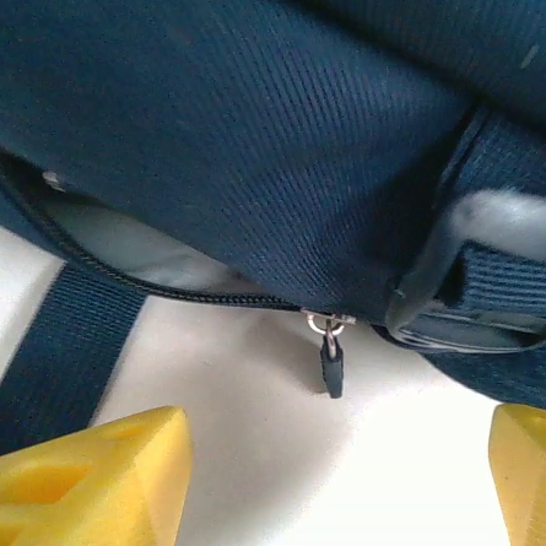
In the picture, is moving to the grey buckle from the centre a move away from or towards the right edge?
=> towards
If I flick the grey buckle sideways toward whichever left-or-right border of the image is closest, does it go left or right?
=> right
